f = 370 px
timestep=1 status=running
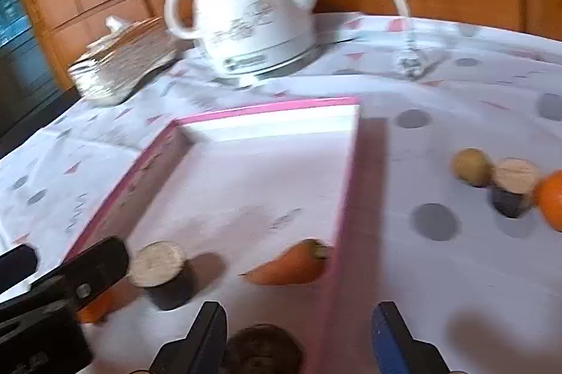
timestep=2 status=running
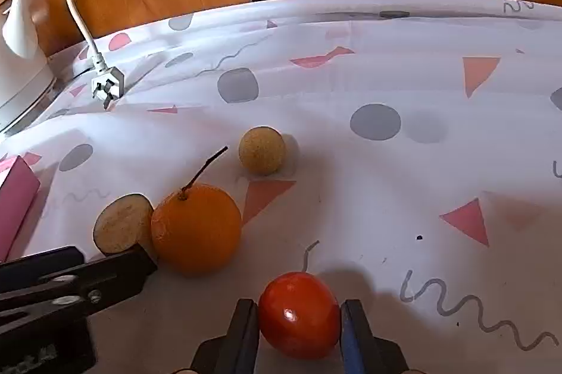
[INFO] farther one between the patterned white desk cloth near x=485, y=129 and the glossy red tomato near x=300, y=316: the patterned white desk cloth
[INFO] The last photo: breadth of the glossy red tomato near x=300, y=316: 3 cm
